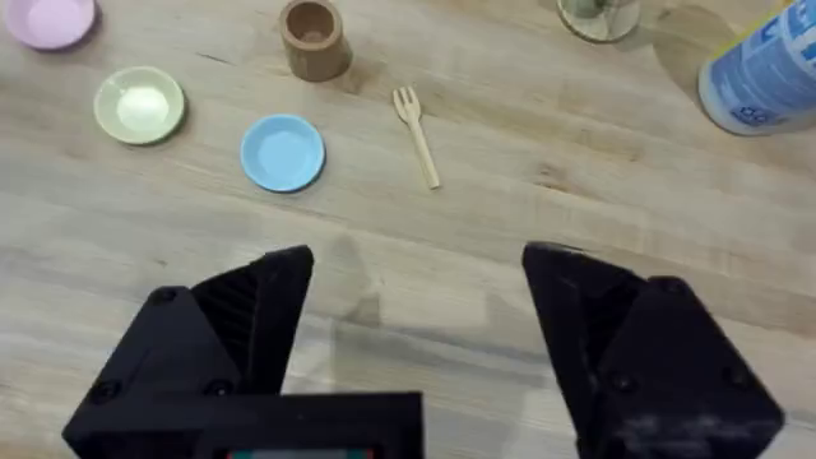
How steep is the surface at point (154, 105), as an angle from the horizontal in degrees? 1°
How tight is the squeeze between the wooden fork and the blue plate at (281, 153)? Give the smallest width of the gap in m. 0.084 metres
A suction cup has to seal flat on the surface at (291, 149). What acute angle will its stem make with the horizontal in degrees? 88°
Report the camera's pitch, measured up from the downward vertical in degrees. 14°
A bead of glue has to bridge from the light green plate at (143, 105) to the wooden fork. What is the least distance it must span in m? 0.203 metres
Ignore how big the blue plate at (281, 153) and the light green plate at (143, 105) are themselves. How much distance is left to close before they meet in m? 0.061 metres
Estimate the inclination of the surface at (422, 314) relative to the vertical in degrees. 90°
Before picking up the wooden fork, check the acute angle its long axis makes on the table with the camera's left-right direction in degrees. 68°
